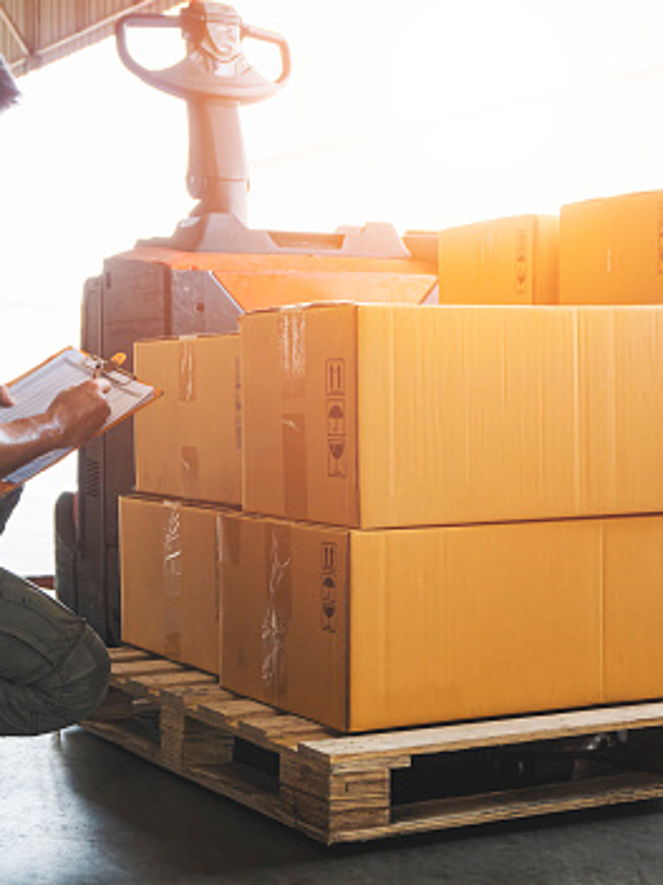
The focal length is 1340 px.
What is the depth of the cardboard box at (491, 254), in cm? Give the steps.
Edges: (437, 259), (558, 259)
Real size ≈ 29.5 cm
Size in pixels = 558 - 437 = 121 px
Distance = focal length × real size / size in pixels = 1340 × 29.5 / 121 = 326.7 cm
